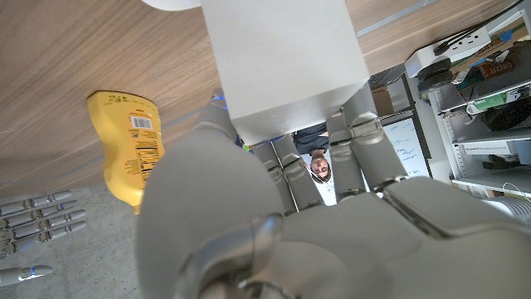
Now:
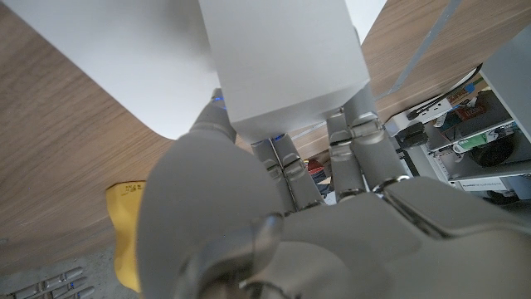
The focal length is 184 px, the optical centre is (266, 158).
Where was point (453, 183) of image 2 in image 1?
[456, 146]
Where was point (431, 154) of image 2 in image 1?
[441, 114]
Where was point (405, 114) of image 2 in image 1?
[432, 48]
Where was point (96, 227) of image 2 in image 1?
[91, 152]
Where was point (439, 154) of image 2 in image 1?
[449, 114]
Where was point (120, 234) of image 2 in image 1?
[108, 147]
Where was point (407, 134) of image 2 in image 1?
[430, 72]
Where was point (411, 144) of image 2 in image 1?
[431, 84]
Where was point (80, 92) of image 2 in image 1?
out of view
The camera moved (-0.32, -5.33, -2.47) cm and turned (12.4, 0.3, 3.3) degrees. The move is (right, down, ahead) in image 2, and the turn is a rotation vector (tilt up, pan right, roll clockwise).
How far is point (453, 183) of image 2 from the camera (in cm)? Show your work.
Match in image 1: (456, 146)
Lens distortion: small
With the camera's turn undone = (456, 146) rotated by (-12.4, -0.3, -3.3) degrees = (455, 175)
Parallax in y = 175 − 183 = -8 px, too small to triangulate
Depth by eye ≈ 177.4 cm
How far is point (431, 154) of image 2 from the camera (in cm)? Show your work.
Match in image 1: (441, 114)
Lens distortion: small
With the camera's turn undone = (441, 114) rotated by (-12.4, -0.3, -3.3) degrees = (432, 145)
Parallax in y = 145 − 154 = -9 px, too small to triangulate
Depth by eye ≈ 186.9 cm
